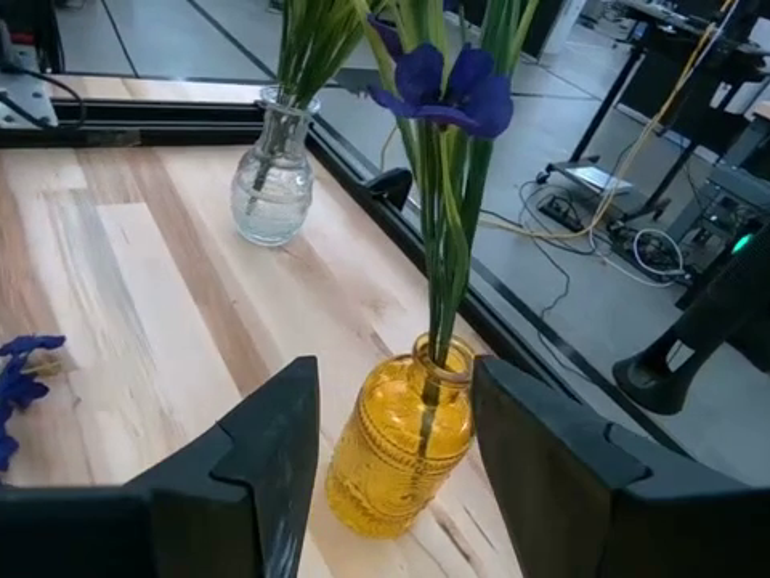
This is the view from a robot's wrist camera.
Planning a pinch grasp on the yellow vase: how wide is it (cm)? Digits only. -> 5.9
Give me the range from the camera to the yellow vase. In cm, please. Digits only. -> 25.0
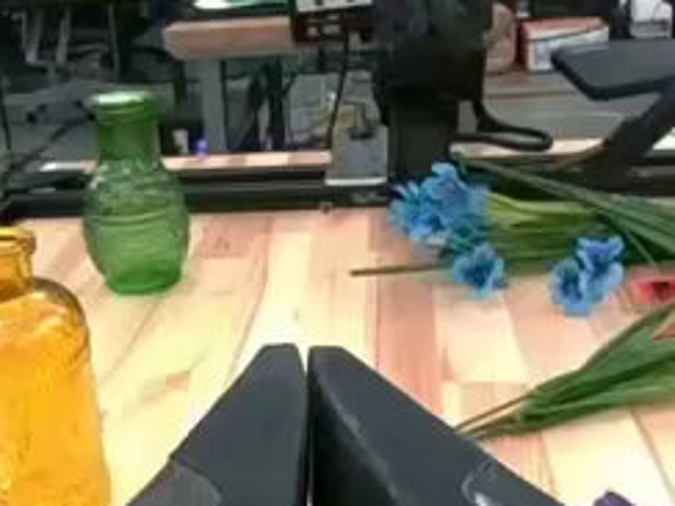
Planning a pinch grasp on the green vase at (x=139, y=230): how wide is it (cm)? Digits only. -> 6.5
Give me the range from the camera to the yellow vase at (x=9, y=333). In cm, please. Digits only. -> 35.8
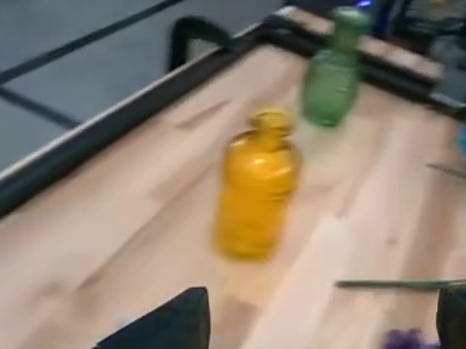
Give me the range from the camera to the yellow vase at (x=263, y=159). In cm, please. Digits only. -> 35.1
